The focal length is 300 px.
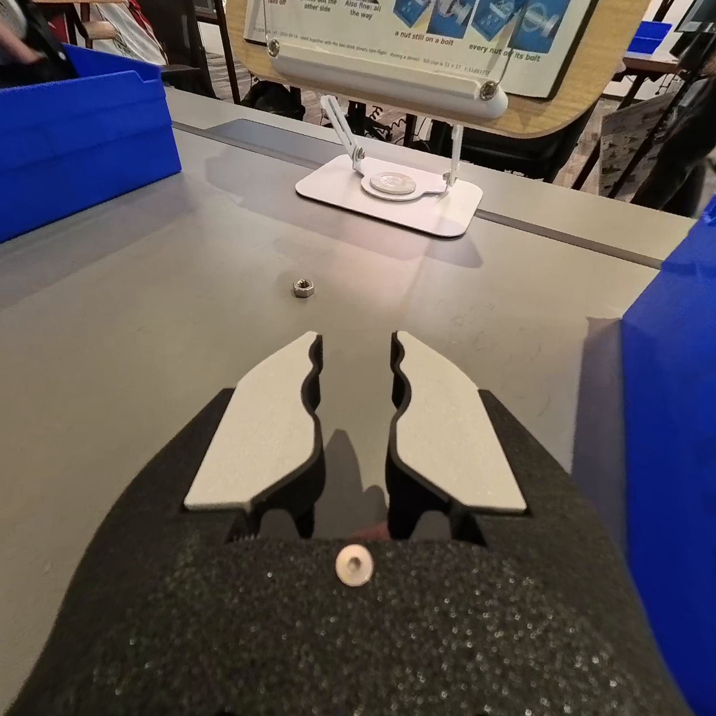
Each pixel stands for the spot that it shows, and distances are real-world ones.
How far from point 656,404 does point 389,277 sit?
8.40 inches

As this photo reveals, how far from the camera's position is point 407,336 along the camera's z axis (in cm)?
12.2

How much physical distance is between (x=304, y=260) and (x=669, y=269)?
295 millimetres

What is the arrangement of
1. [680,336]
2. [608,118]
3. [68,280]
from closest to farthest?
1. [680,336]
2. [68,280]
3. [608,118]

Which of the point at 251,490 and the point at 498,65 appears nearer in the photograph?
the point at 251,490

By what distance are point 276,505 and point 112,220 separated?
0.393m

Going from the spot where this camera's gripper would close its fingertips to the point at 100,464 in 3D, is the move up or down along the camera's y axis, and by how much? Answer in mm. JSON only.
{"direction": "down", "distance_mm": 69}

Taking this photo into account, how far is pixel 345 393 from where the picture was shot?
0.206m

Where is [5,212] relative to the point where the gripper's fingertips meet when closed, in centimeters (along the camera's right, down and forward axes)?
(-32.0, -12.2, 12.9)

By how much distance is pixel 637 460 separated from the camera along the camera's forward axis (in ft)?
0.584

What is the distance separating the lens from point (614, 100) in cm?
381.8

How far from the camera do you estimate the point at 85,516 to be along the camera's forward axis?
5.93 inches

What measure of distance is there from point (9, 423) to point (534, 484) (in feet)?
0.879

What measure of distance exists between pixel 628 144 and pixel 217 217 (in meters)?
2.255

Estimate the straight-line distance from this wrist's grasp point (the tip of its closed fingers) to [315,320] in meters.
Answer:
0.112

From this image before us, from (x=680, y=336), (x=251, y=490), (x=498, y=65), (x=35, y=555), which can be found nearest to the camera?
(x=251, y=490)

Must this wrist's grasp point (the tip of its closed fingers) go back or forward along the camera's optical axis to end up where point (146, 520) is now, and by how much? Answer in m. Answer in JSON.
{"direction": "back", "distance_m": 0.085}

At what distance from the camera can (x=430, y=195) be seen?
1.325ft

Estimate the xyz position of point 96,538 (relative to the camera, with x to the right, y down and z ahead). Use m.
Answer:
(-0.049, 0.034, 0.056)

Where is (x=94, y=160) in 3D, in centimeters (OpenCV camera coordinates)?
(-27.4, -20.5, 31.2)

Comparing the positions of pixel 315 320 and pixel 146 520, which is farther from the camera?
pixel 315 320

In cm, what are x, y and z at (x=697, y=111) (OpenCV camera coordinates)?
(124.5, -90.2, 110.0)

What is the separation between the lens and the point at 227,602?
0.148 feet

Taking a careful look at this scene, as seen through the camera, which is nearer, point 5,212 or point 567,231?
point 5,212

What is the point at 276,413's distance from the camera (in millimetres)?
84

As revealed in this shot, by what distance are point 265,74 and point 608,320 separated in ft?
1.306

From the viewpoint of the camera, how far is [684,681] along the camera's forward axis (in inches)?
4.28
